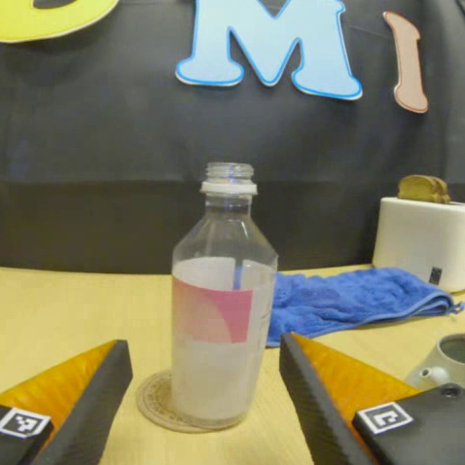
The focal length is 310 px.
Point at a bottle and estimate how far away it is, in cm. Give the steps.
Location: (225, 259)
Edges: (172, 295), (272, 296)
Span in pixels = sqrt((272 - 172)^2 + (296 - 295)^2) = 100 px
Real span: about 5.9 cm
Distance = focal length * real span / span in pixels = 310 * 5.9 / 100 = 18.3 cm
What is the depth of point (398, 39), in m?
0.55
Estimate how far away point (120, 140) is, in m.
0.51
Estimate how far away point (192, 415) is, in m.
0.18
